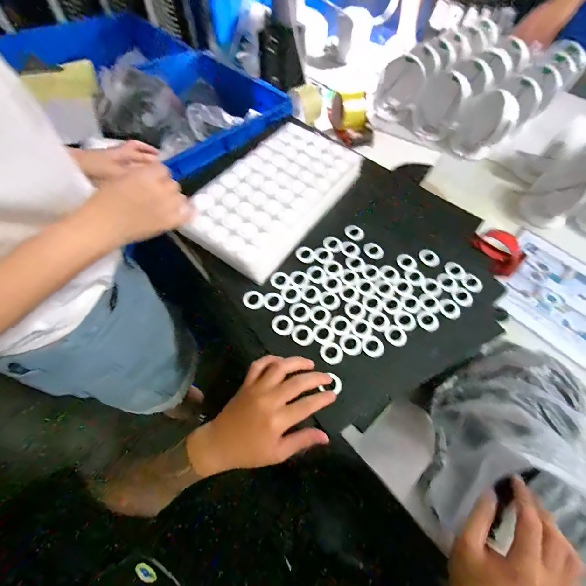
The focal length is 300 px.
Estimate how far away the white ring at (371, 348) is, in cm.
40.2
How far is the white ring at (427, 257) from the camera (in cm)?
48.6
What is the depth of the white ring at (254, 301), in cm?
43.8
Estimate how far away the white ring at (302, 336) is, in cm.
41.5
